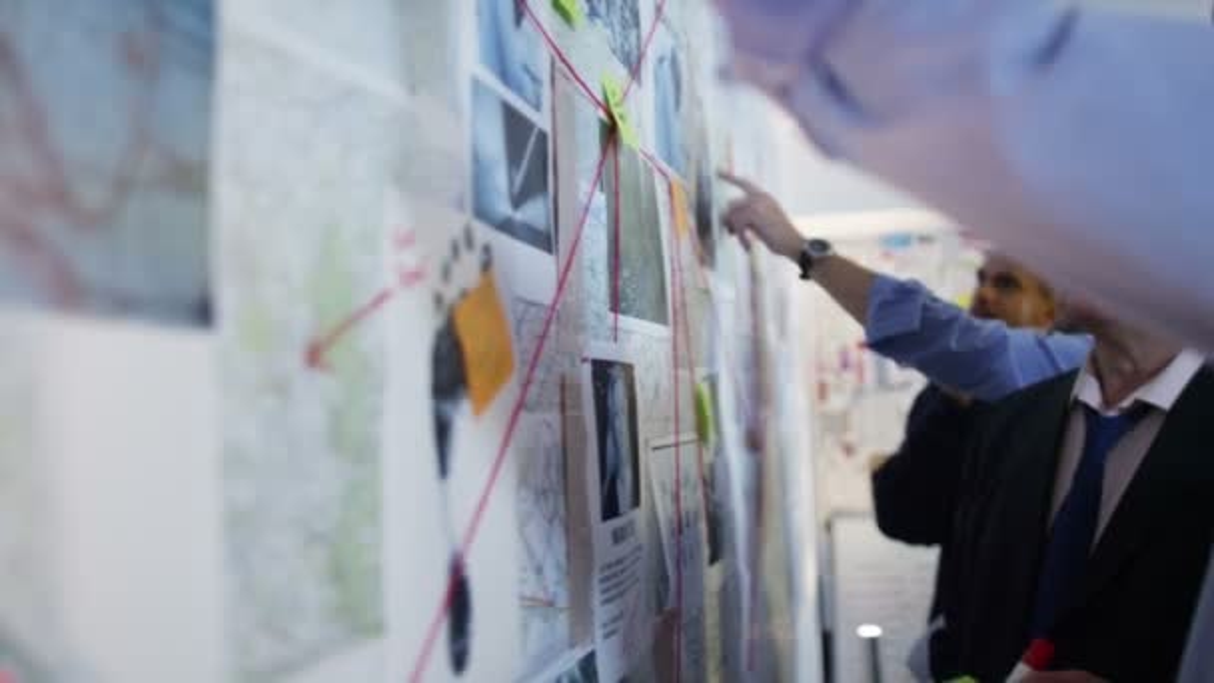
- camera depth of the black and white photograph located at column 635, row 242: 110.0 centimeters
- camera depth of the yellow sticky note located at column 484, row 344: 79.2 centimeters
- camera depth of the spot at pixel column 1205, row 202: 66.6 centimeters
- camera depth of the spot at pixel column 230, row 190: 62.9 centimeters
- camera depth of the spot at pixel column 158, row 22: 60.4 centimeters
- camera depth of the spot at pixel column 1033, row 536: 135.7 centimeters
